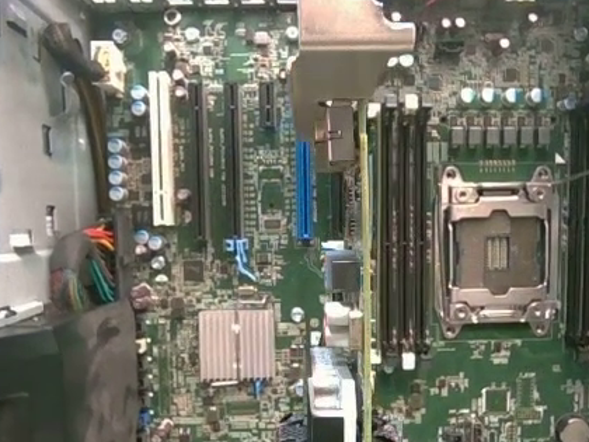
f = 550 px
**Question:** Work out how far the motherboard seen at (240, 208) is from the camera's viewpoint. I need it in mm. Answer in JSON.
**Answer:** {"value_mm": 329}

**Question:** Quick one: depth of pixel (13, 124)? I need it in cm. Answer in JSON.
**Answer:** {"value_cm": 24.1}

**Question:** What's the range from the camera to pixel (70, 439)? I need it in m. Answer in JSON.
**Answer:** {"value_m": 0.222}

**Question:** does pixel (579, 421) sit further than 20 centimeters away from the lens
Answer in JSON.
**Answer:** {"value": true}

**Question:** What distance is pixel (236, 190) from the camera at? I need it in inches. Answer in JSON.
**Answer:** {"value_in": 12.8}

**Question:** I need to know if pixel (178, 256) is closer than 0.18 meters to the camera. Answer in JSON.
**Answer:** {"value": false}

